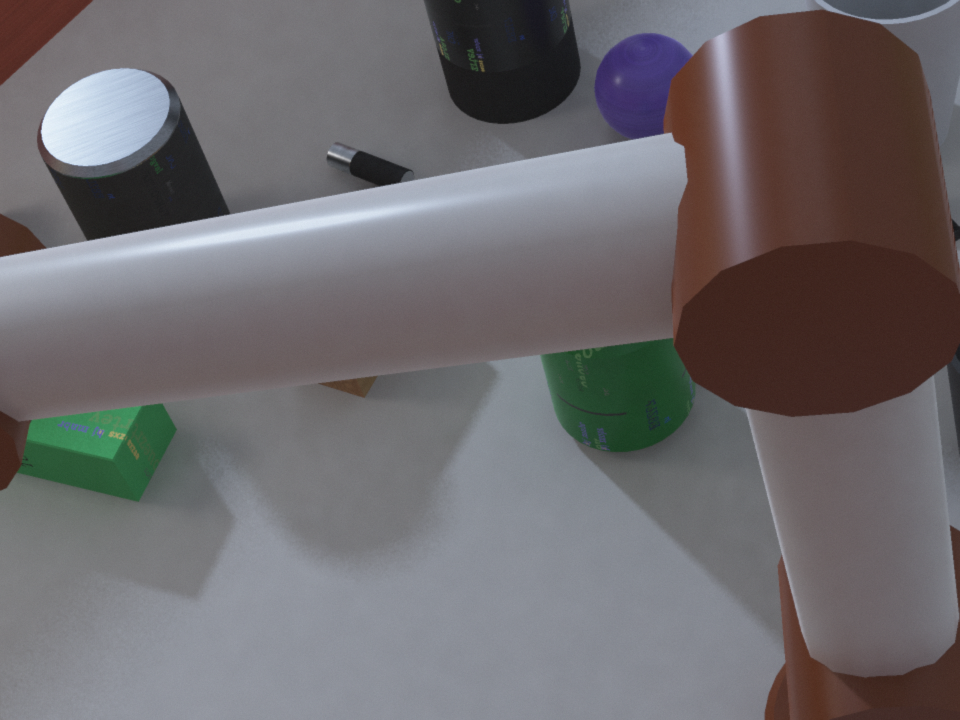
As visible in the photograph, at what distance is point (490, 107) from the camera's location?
3.258ft

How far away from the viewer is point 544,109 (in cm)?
99.8

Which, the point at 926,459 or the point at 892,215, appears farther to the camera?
the point at 926,459

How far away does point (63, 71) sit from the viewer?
3.590ft

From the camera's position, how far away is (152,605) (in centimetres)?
85.6

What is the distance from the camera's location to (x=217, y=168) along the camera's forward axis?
1.021m

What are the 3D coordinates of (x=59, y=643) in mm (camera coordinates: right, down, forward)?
(-197, 133, 853)

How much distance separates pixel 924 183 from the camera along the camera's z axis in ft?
1.479

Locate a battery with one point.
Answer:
[367, 166]

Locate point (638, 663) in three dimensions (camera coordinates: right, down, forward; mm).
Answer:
(69, 132, 793)

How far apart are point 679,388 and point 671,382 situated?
0.037 feet

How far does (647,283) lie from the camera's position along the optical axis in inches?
18.66

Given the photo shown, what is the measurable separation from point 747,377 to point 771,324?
23mm

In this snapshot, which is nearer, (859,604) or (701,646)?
(859,604)

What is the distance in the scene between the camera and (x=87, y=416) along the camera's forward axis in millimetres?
882

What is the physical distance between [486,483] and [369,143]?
9.51 inches

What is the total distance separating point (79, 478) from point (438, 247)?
445 mm

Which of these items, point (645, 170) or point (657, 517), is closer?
point (645, 170)
